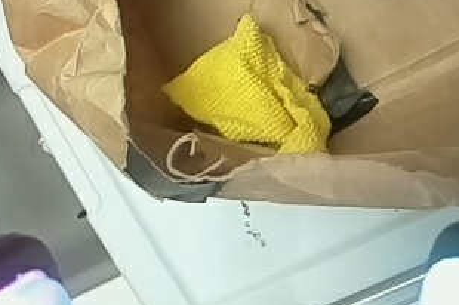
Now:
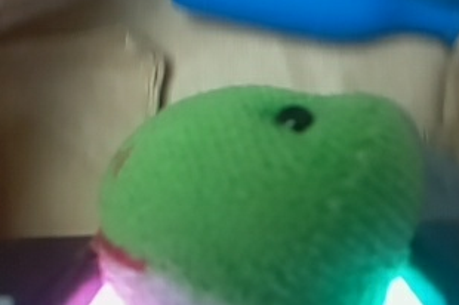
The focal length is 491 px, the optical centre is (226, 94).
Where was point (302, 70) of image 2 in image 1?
out of view
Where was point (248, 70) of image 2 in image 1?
out of view
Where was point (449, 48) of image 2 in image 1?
out of view
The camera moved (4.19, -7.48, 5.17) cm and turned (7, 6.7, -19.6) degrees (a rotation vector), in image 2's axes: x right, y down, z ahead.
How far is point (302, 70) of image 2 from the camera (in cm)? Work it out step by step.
Same point in image 1: out of view, so can't triangulate
Estimated depth ≈ 19.1 cm
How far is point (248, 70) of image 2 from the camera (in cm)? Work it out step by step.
Same point in image 1: out of view, so can't triangulate
Estimated depth ≈ 19.3 cm
